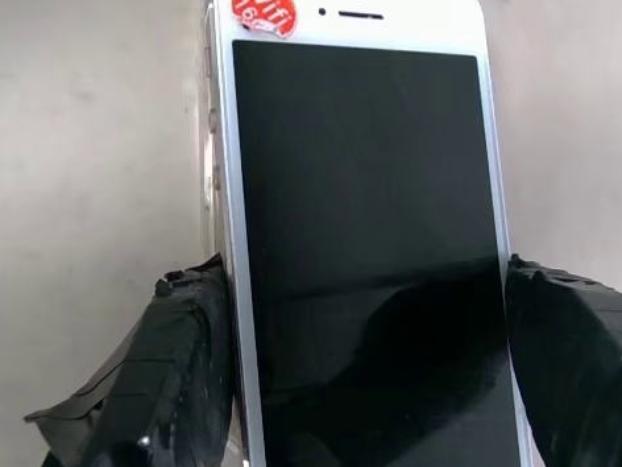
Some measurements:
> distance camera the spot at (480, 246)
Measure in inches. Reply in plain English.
The camera is separated from the spot at (480, 246) by 3.9 inches.
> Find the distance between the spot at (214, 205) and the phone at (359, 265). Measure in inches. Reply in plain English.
Going straight from the spot at (214, 205) to the phone at (359, 265) covers 1.3 inches.
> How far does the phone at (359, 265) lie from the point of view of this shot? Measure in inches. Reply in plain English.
The phone at (359, 265) appears at a camera distance of 3.6 inches.
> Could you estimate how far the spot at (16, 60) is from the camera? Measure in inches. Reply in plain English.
The spot at (16, 60) is at a depth of 3.9 inches.
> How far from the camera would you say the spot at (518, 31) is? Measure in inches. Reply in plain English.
The estimated depth of the spot at (518, 31) from the camera is 4.9 inches.
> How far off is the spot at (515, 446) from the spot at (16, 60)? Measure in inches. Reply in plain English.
Measured in 3D, the distance from the spot at (16, 60) to the spot at (515, 446) is 4.7 inches.
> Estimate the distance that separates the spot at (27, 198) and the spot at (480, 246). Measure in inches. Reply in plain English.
Measured point to point, the spot at (27, 198) and the spot at (480, 246) are 3.4 inches apart.
